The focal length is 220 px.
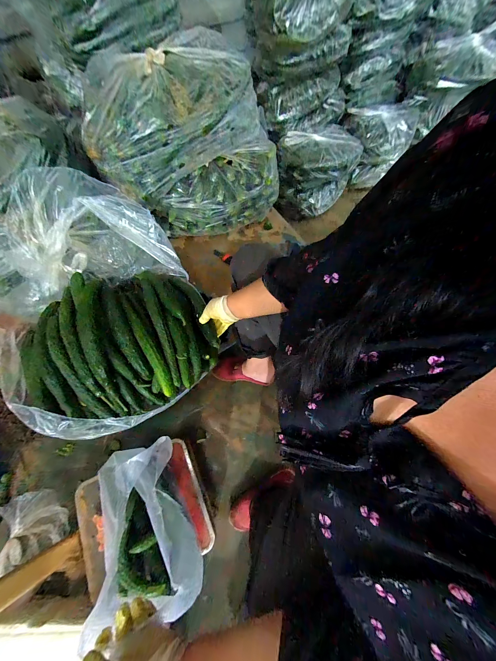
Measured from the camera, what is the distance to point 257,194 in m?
0.751

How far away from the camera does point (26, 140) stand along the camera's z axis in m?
0.525

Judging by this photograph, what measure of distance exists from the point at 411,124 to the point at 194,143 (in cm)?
106.8

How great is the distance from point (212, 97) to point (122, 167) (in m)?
0.301

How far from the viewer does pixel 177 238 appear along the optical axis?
87.3cm

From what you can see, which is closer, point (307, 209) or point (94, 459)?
point (94, 459)

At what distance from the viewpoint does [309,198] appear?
3.400 ft

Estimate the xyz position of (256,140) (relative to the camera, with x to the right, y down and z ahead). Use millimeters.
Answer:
(29, -647, 755)

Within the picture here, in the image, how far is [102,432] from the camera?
0.532 metres

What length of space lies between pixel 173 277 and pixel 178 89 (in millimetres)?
470

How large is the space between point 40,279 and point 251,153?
715mm

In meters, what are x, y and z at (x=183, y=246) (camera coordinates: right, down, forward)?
(-0.260, -0.339, 0.894)

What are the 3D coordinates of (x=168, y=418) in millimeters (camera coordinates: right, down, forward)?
(-281, 310, 783)

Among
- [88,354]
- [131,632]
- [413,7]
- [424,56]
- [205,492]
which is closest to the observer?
[131,632]

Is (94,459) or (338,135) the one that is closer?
(94,459)

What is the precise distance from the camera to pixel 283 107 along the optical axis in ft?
3.358

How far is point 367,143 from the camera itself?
1033 millimetres

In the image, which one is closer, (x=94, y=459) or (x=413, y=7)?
(x=94, y=459)

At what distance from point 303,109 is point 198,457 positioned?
5.122ft

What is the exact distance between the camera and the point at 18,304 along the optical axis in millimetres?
624

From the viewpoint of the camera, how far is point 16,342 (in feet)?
1.866

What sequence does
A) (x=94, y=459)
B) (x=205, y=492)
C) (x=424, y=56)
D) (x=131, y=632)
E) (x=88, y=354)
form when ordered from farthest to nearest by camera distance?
(x=424, y=56) → (x=94, y=459) → (x=205, y=492) → (x=88, y=354) → (x=131, y=632)

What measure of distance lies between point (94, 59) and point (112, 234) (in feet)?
1.591
